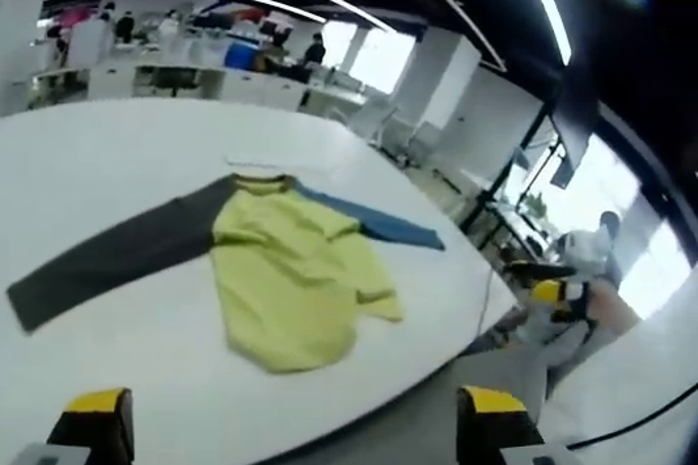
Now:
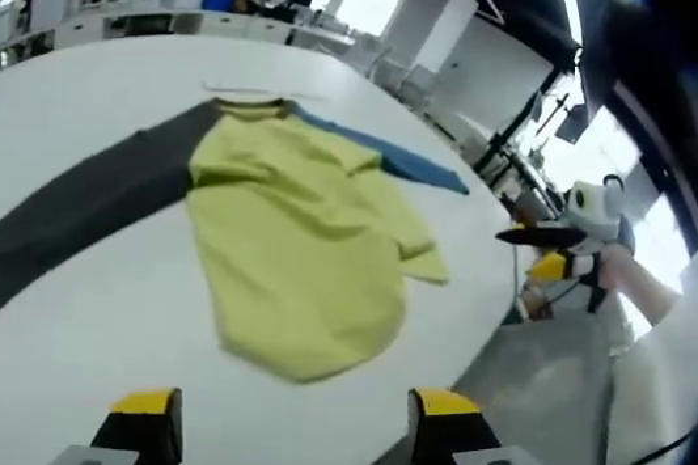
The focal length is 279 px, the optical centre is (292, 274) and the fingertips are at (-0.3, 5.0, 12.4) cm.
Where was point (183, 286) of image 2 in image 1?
[206, 309]
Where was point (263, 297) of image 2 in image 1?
[257, 321]
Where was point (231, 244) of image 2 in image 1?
[239, 286]
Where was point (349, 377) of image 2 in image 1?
[309, 375]
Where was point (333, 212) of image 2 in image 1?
[310, 268]
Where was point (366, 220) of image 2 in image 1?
[333, 274]
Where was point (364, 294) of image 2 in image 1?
[324, 324]
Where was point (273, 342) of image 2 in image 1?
[260, 348]
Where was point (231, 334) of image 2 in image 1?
[234, 341]
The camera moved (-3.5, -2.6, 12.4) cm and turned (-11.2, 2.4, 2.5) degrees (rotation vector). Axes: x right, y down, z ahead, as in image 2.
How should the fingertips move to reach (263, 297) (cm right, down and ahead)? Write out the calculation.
In image 1: (257, 321)
Lens distortion: small
Corrected for the turn = (257, 321) rotated by (11.2, -2.4, -2.5) degrees = (246, 268)
Parallax in y = 268 - 297 = -29 px
Pixels from centre = 268 - 274 = -6 px
Depth = (focal length * move down - pixels from centre * move ahead) / parallax = (279 * (-2.6) - (-6) * 12.4) / (-29) = (-725.4 - (-74.4)) / (-29) = -651 / (-29) = 22.4 cm
Right of the camera = (x - centre x) * depth / focal length = (263 - 292) * 22.4 / 279 = -2.3 cm
Down from the camera = (y - centre y) * depth / focal length = (297 - 274) * 22.4 / 279 = 1.8 cm
Offset = (right, down, depth) - fingertips = (-2.3, 1.8, 22.4) - (-0.3, 5.0, 12.4) = (-2.0, -3.2, 10.0) cm
Would the fingertips close on that exact spot? no
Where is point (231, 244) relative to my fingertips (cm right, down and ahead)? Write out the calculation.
In image 1: (239, 286)
Lens distortion: small
Corrected for the turn = (239, 286) rotated by (11.2, -2.4, -2.5) degrees = (226, 234)
Parallax in y = 234 - 244 = -10 px
Pixels from centre = 234 - 274 = -40 px
Depth = (focal length * move down - pixels from centre * move ahead) / parallax = (279 * (-2.6) - (-40) * 12.4) / (-10) = (-725.4 - (-496)) / (-10) = -229.4 / (-10) = 22.9 cm
Right of the camera ≈ -5.2 cm
Down from the camera ≈ -2.6 cm
Offset = (right, down, depth) - fingertips = (-5.2, -2.6, 22.9) - (-0.3, 5.0, 12.4) = (-4.9, -7.6, 10.5) cm
Would the fingertips close on that exact spot? no
